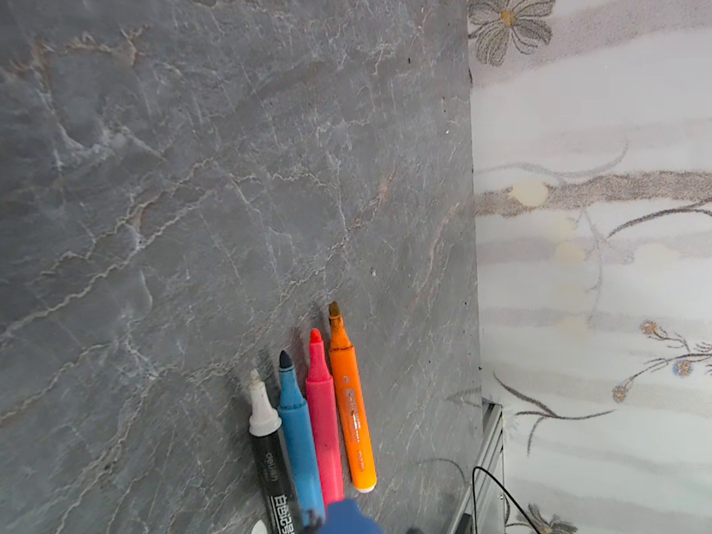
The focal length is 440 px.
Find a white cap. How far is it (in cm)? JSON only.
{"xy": [266, 420], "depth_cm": 19.3}
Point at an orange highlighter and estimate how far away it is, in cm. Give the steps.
Pixel: (344, 366)
Endpoints: (333, 303), (366, 492)
Size in the image = √((366 − 333)² + (492 − 303)²) = 192 px
Actual size ≈ 11.9 cm
Depth = focal length × actual size ÷ size in the image = 440 × 11.9 ÷ 192 = 27.3 cm
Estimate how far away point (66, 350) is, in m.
0.130
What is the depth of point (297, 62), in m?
0.221
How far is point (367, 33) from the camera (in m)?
0.284
